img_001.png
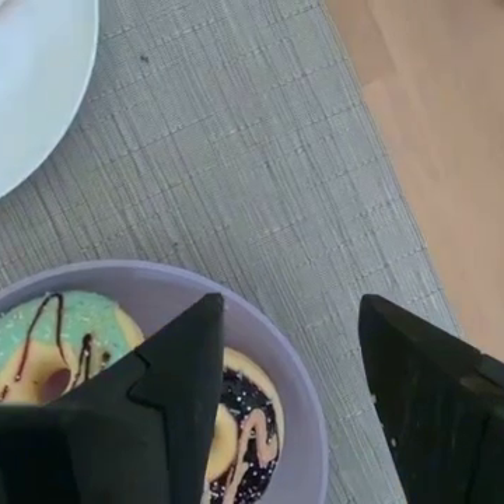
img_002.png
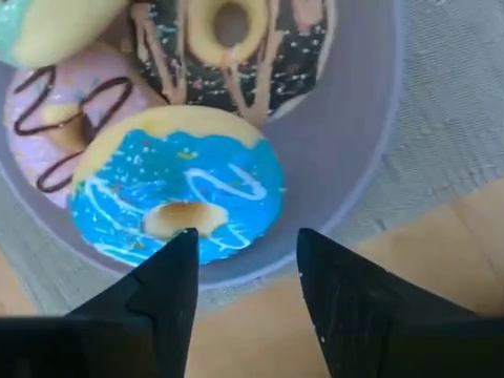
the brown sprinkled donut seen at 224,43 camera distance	11.7 cm.
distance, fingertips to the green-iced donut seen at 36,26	9.9 cm.
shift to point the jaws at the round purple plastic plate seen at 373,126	Right by 4.3 cm, up by 3.4 cm.
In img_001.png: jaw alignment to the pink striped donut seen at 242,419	Left by 1.5 cm, down by 8.4 cm.
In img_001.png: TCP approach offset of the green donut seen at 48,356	5.9 cm.
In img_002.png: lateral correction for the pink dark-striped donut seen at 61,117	Left.
